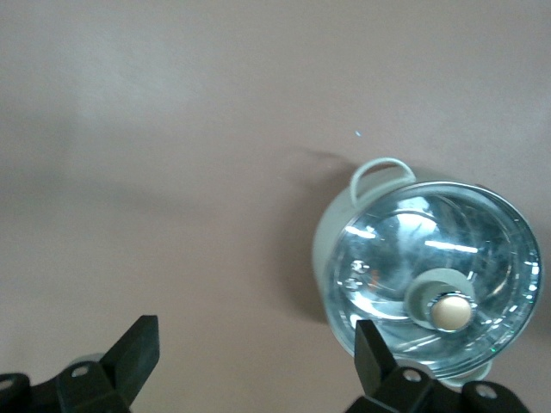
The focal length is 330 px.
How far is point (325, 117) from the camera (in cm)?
46.4
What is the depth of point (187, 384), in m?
0.567
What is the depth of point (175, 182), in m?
0.493
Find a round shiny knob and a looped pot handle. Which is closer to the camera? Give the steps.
Round shiny knob: pixel (452, 310), depth: about 31.2 cm
Looped pot handle: pixel (408, 174), depth: about 35.8 cm
Compare the depths: 31.2 < 35.8
Answer: round shiny knob
